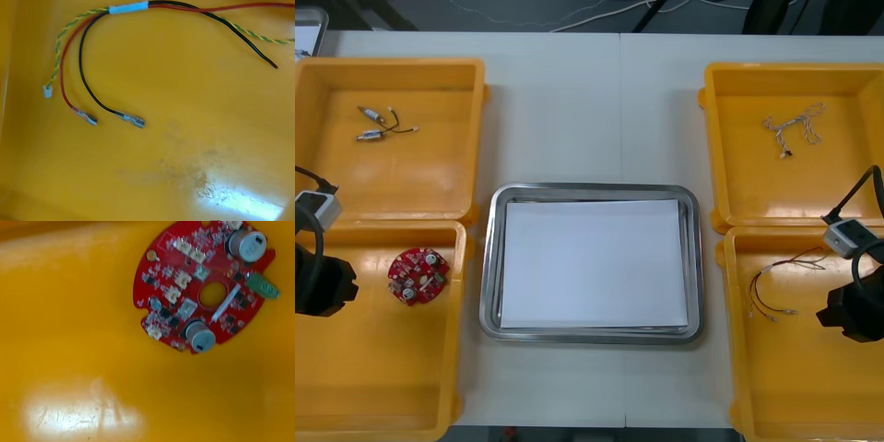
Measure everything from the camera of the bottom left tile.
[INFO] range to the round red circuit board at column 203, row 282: 180 mm
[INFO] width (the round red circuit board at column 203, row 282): 89 mm
